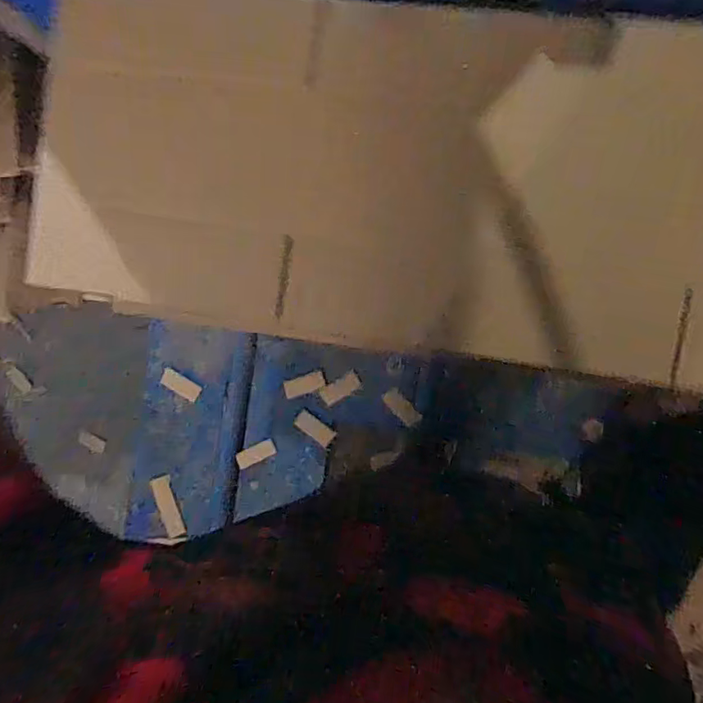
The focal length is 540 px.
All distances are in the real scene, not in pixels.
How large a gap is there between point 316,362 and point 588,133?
11.77 inches

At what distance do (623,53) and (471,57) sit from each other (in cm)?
12.1

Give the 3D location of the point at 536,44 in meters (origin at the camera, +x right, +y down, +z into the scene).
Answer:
(0.153, -0.254, 0.447)

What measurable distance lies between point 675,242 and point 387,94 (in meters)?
0.27

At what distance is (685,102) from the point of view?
427mm

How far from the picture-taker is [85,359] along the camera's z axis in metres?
0.52

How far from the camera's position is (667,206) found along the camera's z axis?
17.22 inches

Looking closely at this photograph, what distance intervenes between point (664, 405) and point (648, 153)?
204mm

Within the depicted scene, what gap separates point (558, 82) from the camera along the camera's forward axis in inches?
17.47

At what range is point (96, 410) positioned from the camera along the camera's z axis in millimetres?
535

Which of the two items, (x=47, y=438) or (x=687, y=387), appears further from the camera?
(x=47, y=438)

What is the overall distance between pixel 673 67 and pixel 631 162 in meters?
0.08

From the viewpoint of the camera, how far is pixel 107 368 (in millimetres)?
540

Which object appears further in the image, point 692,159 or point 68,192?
point 68,192

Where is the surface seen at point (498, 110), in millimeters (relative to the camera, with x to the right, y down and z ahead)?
(124, -203, 454)

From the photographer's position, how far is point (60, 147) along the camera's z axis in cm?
47.8

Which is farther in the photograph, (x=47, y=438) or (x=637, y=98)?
(x=47, y=438)

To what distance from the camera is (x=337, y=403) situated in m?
0.47

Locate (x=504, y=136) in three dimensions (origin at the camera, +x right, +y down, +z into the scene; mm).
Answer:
(129, -182, 457)

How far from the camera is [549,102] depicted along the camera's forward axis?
0.45m

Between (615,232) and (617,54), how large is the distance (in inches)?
5.55
